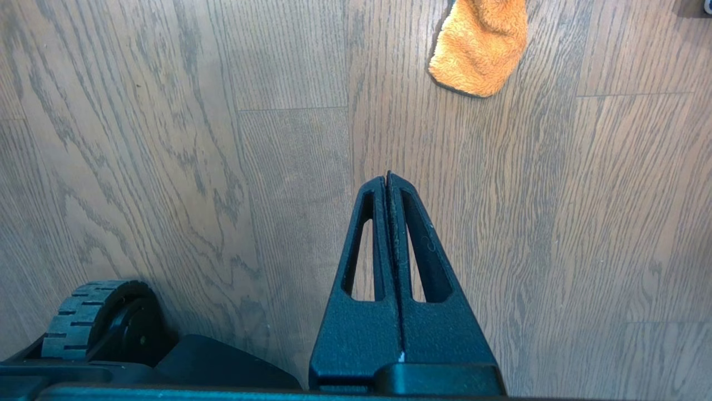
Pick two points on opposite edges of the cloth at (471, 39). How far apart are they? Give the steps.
Real span ≈ 8.2 cm
Endpoints: (441, 30), (521, 55)
Span in the image = √((521 - 441)² + (55 - 30)²) = 84 px
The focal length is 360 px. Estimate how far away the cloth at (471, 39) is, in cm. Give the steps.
Depth = focal length · real span / span in the image = 360 · 8.2 / 84 = 35.1 cm
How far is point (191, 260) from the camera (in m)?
0.478
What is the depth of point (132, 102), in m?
0.404
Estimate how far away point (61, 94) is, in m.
0.403
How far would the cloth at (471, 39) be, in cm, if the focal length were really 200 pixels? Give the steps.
Depth = focal length · real span / span in the image = 200 · 8.2 / 84 = 19.5 cm
